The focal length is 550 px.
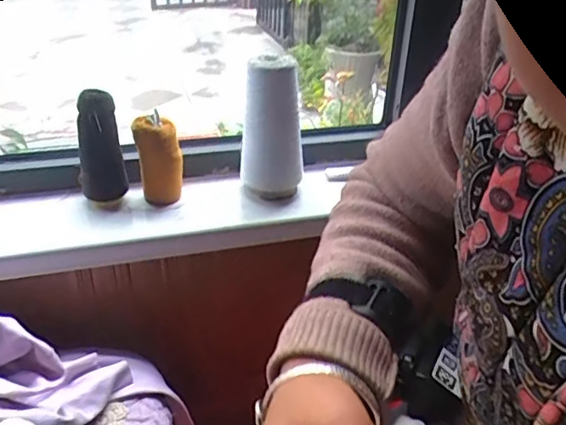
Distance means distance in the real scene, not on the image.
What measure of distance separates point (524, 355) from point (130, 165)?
0.683 metres

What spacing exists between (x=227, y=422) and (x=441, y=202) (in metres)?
0.730

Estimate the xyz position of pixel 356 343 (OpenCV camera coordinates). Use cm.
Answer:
(4.1, 7.4, 31.1)

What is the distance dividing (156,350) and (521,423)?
676 millimetres

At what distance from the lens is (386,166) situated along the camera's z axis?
1.315 feet

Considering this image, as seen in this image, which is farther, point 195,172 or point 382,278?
point 195,172

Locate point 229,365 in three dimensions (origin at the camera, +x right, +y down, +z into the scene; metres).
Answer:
(-0.090, 0.256, 0.926)

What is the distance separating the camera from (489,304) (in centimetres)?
25.3

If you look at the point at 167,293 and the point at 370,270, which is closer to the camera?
the point at 370,270

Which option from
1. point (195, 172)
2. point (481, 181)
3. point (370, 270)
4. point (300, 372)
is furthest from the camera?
point (195, 172)

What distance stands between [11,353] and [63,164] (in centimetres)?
33.6

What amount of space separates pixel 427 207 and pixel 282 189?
0.417 meters

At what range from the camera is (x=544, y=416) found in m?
0.222

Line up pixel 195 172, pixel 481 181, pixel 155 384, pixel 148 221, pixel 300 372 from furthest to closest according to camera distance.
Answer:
pixel 195 172 → pixel 148 221 → pixel 155 384 → pixel 300 372 → pixel 481 181

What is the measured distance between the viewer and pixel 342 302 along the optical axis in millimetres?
336

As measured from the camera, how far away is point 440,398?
0.325m

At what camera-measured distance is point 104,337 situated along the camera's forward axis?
30.53 inches

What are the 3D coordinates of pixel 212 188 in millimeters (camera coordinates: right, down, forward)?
(-102, -35, 808)

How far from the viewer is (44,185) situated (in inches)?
31.89

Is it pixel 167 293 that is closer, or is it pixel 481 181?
pixel 481 181

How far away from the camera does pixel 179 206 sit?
0.770m

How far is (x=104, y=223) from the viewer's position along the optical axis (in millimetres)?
737

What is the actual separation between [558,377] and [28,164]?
0.752m
